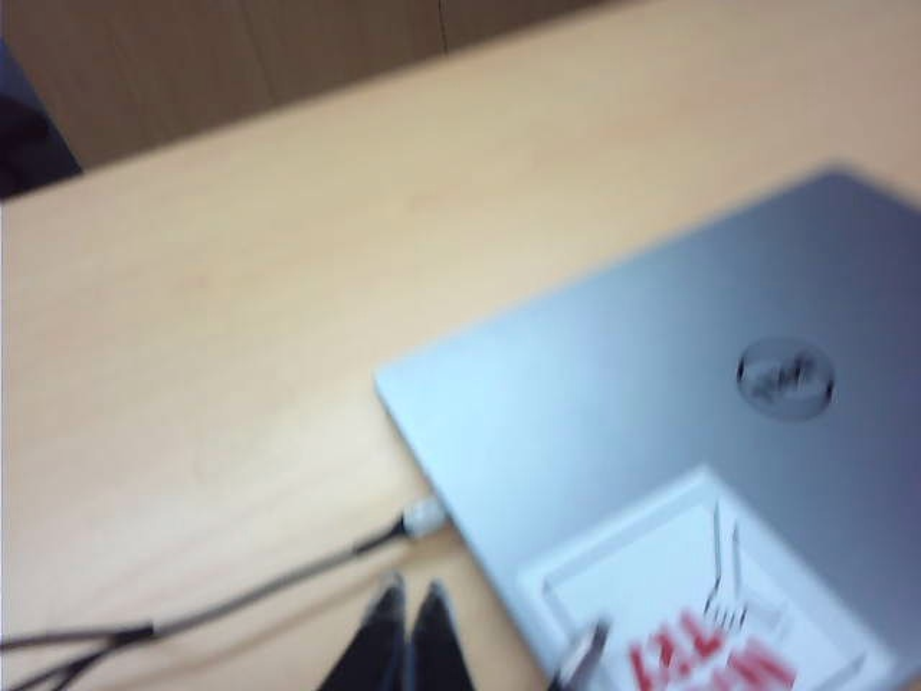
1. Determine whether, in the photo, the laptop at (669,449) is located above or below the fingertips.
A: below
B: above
B
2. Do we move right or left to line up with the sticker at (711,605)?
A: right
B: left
A
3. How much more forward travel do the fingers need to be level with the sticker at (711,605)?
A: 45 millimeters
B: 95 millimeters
B
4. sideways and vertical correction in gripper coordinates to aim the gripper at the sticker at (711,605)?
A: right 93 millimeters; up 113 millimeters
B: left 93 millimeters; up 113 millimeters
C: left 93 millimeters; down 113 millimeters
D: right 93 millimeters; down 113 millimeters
D
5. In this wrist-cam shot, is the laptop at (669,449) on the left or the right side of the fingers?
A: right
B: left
A
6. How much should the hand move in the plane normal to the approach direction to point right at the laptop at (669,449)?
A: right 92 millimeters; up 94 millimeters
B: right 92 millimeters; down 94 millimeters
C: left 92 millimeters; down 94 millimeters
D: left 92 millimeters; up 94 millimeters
B
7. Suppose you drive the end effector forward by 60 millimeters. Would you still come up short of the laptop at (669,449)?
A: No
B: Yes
B
